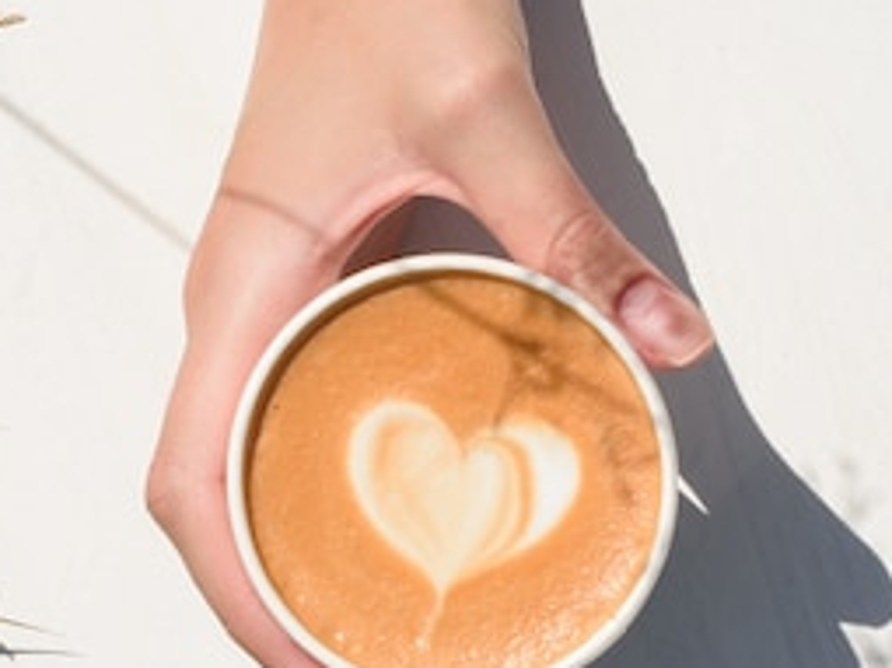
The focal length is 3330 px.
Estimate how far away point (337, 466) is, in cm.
62.5
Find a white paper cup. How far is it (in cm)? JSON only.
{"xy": [334, 648], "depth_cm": 62.6}
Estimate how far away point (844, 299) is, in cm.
69.0
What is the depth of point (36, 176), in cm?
70.5
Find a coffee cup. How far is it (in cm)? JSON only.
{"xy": [452, 480], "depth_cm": 62.3}
